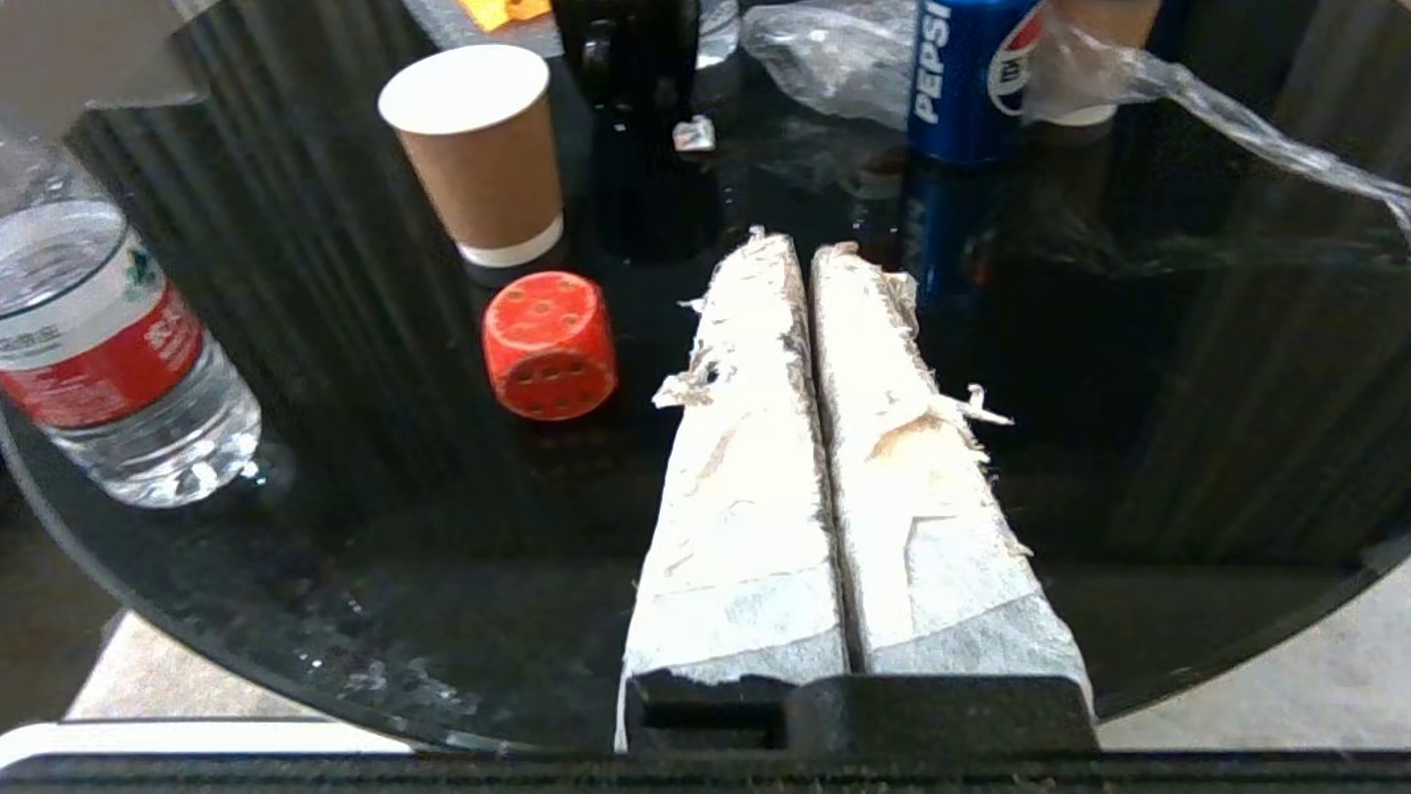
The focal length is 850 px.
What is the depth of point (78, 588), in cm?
84.3
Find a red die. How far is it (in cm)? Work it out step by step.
Pixel: (550, 346)
Edge pixels: (539, 271), (557, 421)
Apparent size = √((557 − 539)² + (421 − 271)²) = 151 px
Actual size ≈ 6.7 cm
Distance from the camera = focal length × actual size ÷ apparent size = 850 × 6.7 ÷ 151 = 37.7 cm
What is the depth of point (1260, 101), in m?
0.523
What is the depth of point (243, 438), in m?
0.373
